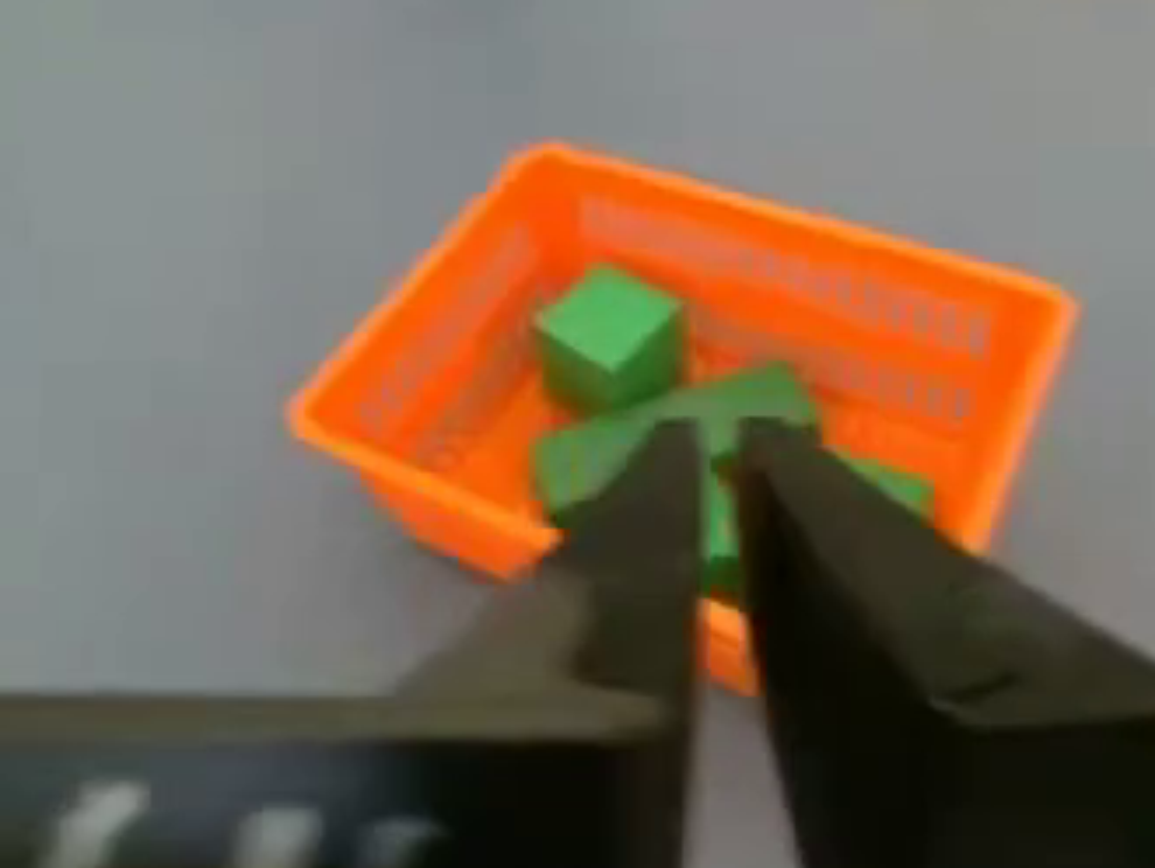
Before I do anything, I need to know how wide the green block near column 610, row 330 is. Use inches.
Approximately 1.5 in.
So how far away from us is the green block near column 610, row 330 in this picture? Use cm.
Approximately 29.0 cm.
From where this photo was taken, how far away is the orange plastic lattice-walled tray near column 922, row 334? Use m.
Approximately 0.279 m.
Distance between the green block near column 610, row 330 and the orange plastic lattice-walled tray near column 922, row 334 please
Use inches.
Approximately 3.1 in.
